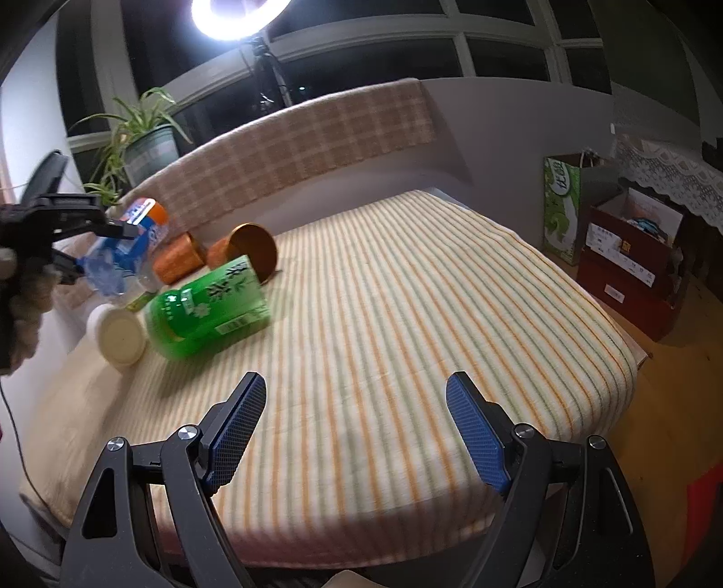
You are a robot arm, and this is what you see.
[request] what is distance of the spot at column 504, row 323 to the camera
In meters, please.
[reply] Looks like 0.171 m.
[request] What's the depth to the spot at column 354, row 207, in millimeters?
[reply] I'd say 468 mm.
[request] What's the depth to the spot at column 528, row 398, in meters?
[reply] That's 0.125 m.
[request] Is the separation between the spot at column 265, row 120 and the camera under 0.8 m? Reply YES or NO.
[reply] YES
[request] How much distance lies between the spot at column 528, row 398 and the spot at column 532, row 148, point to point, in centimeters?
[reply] ~59.2 cm
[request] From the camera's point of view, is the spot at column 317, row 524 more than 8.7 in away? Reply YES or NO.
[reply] NO
